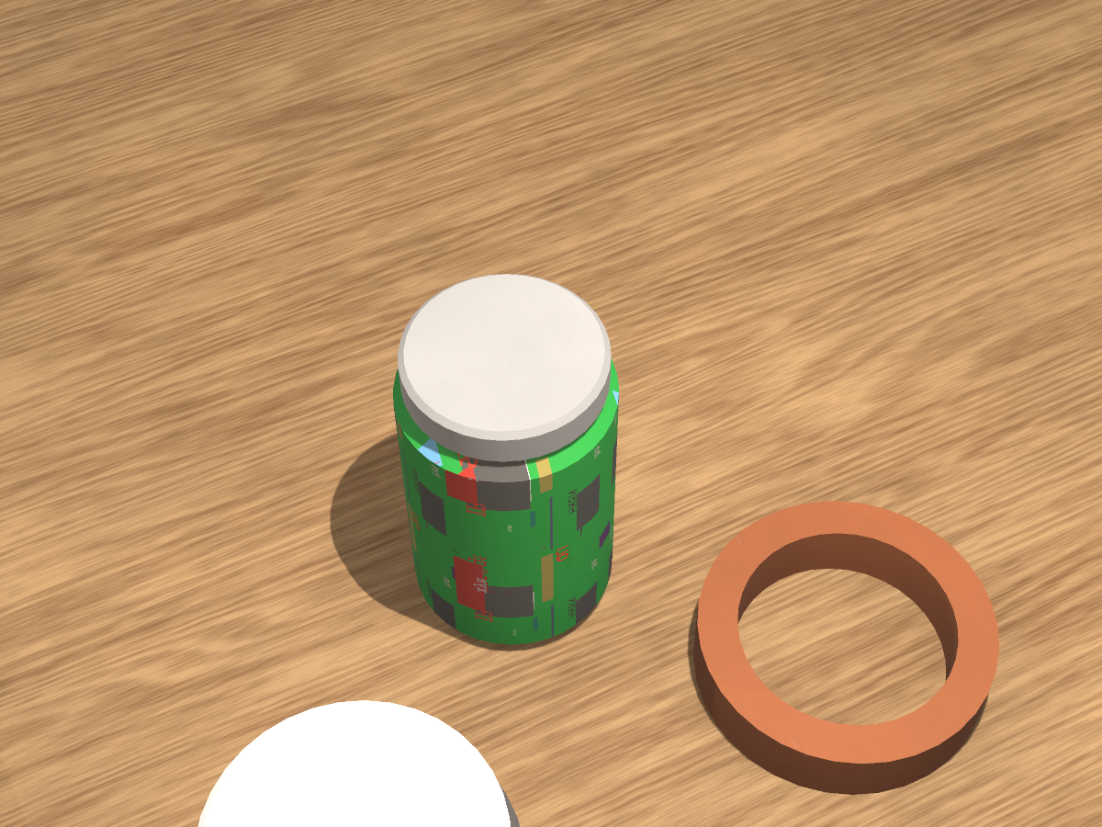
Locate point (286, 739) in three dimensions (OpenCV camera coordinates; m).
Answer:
(-0.070, 0.086, 0.461)

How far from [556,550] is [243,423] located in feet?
0.558

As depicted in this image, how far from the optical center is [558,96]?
797mm

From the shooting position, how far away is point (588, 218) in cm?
75.2

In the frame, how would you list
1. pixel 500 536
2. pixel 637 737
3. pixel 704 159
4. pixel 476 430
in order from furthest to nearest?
1. pixel 704 159
2. pixel 637 737
3. pixel 500 536
4. pixel 476 430

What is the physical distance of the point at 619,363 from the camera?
70.4 centimetres

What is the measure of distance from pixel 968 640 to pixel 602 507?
5.34 inches

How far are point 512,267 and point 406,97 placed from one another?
0.116 meters

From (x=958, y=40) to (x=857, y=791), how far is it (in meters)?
0.390

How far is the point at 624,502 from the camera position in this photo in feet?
2.176

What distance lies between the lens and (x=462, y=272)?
734 millimetres

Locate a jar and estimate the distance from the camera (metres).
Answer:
(508, 456), 0.532 metres

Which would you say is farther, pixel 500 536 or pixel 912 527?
pixel 912 527

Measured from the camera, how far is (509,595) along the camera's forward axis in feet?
1.945

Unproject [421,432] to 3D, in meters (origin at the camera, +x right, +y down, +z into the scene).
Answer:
(-0.041, 0.006, 0.546)

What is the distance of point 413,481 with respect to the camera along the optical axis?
1.862ft

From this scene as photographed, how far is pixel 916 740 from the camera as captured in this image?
57.7 centimetres

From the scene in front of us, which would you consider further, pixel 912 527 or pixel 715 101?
pixel 715 101
